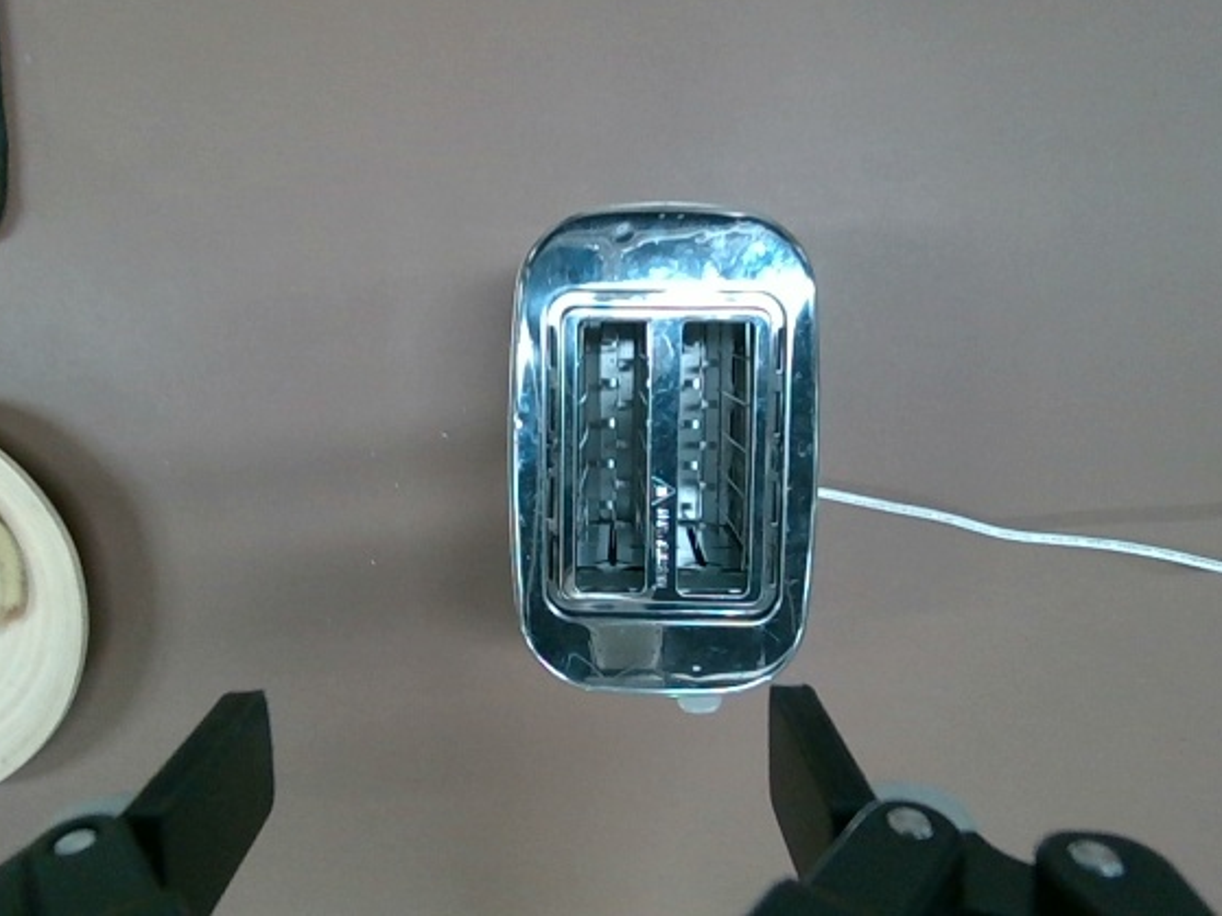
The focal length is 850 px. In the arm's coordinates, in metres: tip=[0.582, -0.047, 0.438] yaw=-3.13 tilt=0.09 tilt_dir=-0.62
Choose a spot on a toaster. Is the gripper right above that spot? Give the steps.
Toaster: pixel (663, 449)
Spot straight below the gripper: (594, 456)
Gap right in the picture: about 0.037 m
Gap up in the picture: about 0.017 m
Picture right, in the arm's axes = (cos(yaw), sin(yaw)) = (cos(-3.13), sin(-3.13)) = (-1.000, -0.012)
Picture up, in the arm's axes = (-sin(yaw), cos(yaw)) = (0.012, -1.000)
Move = gap right * picture right + gap up * picture up = 0.037 * (-1.000, -0.012) + 0.017 * (0.012, -1.000) = (-0.037, -0.017) m
New position = tip + move = (0.582, -0.047) + (-0.037, -0.017) = (0.545, -0.064) m
Distance to move = sqrt((-0.037)^2 + (-0.017)^2) = 0.041 m
Lined up (within 0.02 m)? 0.041 >= 0.02, so no
